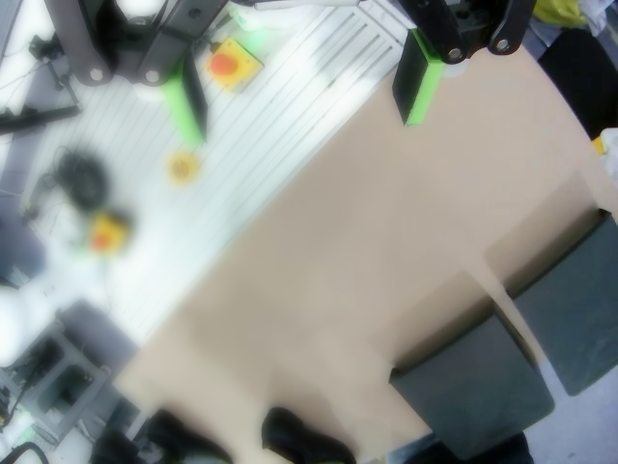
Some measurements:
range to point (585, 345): 41.8 centimetres
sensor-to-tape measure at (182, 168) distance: 68.9 centimetres
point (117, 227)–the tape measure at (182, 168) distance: 22.4 centimetres
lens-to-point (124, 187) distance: 74.9 centimetres
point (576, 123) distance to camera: 40.8 centimetres
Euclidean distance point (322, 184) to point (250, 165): 21.5 centimetres
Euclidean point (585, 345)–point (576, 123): 35.5 centimetres
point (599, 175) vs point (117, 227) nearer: point (599, 175)
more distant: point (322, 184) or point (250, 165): point (250, 165)
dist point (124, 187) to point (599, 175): 96.3 centimetres
